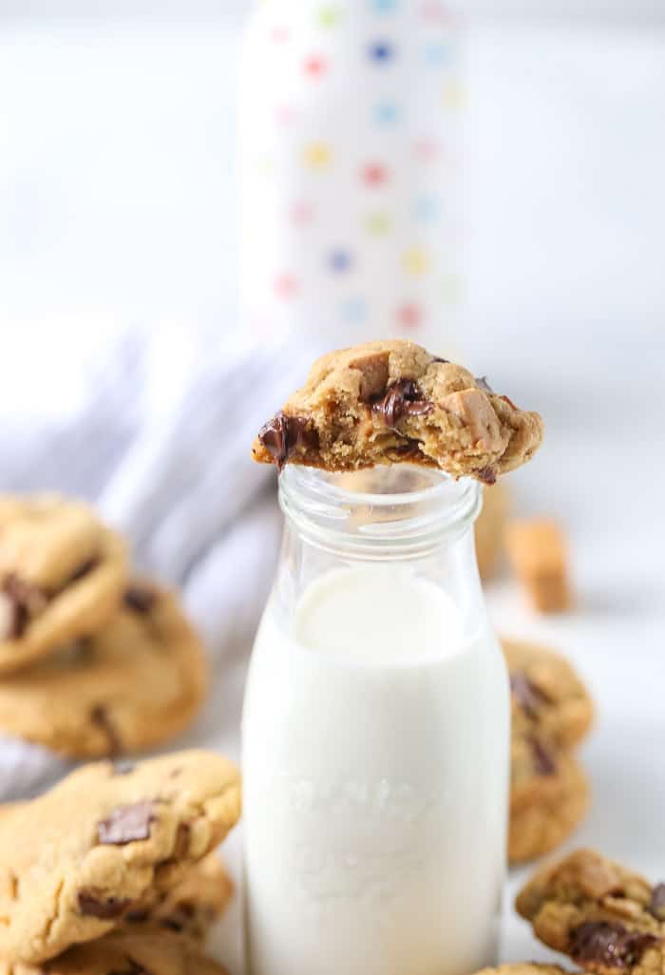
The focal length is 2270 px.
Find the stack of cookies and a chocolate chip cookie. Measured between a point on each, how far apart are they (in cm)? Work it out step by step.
Stack of cookies: at (544, 749), depth ≈ 59.6 cm
Chocolate chip cookie: at (399, 415), depth ≈ 46.6 cm
Gap across the image ≈ 9.3 cm
Depth gap = 59.6 - 46.6 = 13.0 cm
Total distance = sqrt(gap across the image^2 + depth gap^2) = sqrt(9.3^2 + 13.0^2) = 16.0 cm
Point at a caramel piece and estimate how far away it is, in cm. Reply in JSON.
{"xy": [541, 562], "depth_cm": 68.6}
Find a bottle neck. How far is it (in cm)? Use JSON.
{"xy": [379, 534], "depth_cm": 49.1}
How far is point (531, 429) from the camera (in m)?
0.47
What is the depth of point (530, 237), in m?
0.91
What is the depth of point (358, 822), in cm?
50.8
